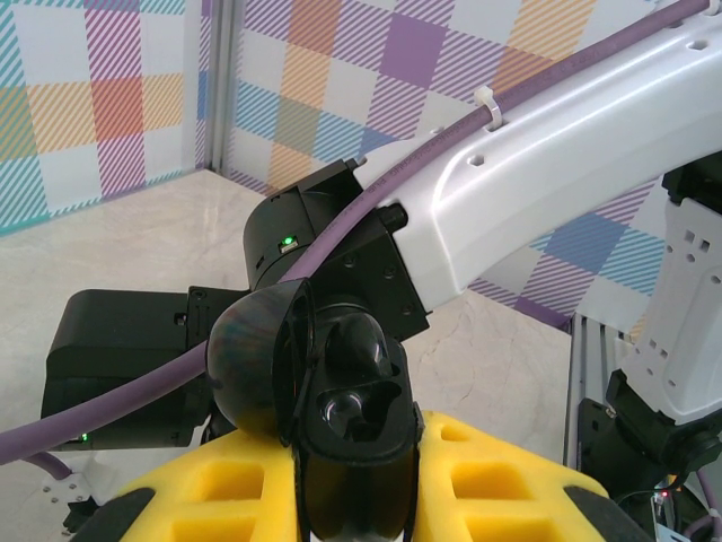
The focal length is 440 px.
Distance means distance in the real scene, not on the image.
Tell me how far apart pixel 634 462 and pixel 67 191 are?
78.2 cm

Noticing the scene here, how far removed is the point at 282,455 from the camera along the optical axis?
70mm

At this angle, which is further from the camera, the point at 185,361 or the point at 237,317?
the point at 185,361

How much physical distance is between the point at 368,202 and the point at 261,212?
0.06 meters

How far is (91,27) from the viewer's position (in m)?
0.58

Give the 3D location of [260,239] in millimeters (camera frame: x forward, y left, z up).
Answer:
(187, 40, 14)

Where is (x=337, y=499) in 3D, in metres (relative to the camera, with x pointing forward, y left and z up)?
(0.069, 0.003, -0.036)

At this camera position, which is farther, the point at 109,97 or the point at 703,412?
the point at 109,97

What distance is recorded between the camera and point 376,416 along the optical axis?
0.08 metres

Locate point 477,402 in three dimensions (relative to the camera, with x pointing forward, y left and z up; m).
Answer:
(0.510, -0.142, -0.150)

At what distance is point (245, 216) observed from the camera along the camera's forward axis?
0.74 metres

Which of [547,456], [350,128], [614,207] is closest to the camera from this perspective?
[547,456]

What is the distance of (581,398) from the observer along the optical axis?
559 mm

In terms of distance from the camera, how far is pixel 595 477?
44.6 centimetres

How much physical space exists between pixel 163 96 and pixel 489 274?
0.63 meters

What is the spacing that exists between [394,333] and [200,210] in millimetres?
607

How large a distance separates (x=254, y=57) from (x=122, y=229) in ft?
1.31

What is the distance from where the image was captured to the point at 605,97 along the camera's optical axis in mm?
164

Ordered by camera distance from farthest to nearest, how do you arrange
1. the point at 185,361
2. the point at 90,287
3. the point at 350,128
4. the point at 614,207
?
the point at 350,128, the point at 614,207, the point at 90,287, the point at 185,361

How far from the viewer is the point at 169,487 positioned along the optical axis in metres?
0.06

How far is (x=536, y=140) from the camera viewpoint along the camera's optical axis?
16.4cm

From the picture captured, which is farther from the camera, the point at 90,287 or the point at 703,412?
the point at 90,287

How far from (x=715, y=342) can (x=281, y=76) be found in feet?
2.41
